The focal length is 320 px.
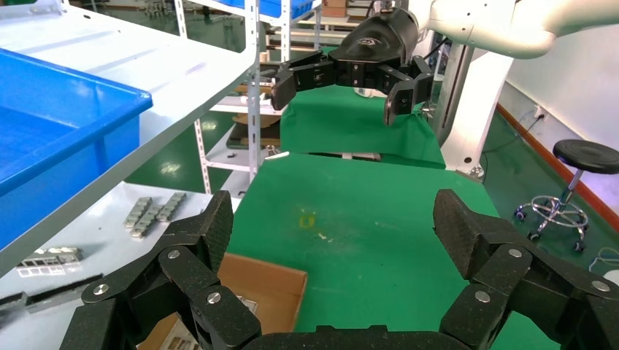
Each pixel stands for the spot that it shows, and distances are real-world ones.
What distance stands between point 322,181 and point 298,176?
66 mm

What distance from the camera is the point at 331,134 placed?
4.533ft

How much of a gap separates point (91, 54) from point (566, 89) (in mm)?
3242

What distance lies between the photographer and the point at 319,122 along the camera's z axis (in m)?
1.357

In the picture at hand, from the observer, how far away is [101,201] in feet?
2.943

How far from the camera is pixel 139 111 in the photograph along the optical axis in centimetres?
33.8

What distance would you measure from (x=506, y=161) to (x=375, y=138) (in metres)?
1.912

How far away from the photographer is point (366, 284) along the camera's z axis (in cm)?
55.9

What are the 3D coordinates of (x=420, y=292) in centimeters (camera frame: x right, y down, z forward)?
(19.2, 19.8, 54.9)

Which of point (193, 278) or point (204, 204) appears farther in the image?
point (204, 204)

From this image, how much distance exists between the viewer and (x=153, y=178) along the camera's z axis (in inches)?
85.25

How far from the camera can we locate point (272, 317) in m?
0.494

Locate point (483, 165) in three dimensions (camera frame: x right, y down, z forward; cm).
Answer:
(144.0, -11.4, 262.8)

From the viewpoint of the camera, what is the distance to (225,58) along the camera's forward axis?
2.145 ft

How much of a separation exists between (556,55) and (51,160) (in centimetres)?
358.8

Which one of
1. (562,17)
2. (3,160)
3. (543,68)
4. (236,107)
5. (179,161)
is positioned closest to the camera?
(3,160)

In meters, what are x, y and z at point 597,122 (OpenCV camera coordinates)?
(2.072, -0.410, 2.272)

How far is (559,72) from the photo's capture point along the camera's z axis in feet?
8.784

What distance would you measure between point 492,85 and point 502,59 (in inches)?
5.37

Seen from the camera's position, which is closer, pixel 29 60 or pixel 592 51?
pixel 29 60

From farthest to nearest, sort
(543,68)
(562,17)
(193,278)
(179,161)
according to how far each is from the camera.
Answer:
(543,68), (179,161), (562,17), (193,278)

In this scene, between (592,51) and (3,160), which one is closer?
(3,160)

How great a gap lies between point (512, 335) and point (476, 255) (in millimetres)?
489
